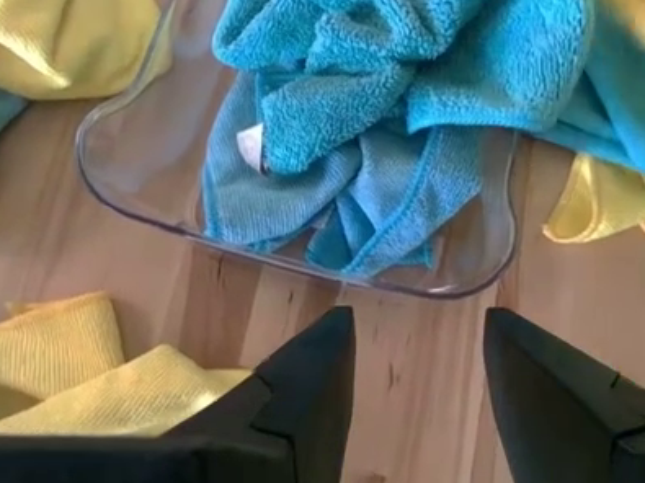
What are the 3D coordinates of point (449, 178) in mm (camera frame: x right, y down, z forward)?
(61, -30, 249)

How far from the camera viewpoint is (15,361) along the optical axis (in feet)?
0.900

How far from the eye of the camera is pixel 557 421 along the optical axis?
0.069m

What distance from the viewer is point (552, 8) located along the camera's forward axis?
0.751ft

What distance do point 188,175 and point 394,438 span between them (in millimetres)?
186

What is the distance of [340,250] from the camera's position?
28.0 cm

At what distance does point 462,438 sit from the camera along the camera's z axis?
0.277m

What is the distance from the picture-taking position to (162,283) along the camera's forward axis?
0.299m

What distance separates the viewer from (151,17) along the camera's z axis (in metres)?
0.325

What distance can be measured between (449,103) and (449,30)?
34 mm

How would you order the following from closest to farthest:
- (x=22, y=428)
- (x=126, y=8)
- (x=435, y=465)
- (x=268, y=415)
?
(x=268, y=415)
(x=22, y=428)
(x=435, y=465)
(x=126, y=8)

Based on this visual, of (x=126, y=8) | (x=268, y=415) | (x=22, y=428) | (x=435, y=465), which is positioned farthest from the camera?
(x=126, y=8)

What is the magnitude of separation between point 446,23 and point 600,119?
0.390ft

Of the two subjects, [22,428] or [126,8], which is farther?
[126,8]

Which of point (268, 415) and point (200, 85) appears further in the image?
point (200, 85)

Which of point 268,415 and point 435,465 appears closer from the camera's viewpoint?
point 268,415

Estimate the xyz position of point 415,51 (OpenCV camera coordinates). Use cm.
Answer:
(4.3, -8.7, 23.8)

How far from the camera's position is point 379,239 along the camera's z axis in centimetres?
25.8

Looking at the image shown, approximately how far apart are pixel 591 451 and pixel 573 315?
256 mm

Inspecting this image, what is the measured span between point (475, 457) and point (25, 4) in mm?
317

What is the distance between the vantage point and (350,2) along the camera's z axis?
0.249 meters

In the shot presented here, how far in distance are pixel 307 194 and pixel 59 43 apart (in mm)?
145

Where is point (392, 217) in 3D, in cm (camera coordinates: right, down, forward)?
(3.4, -1.1, 25.4)
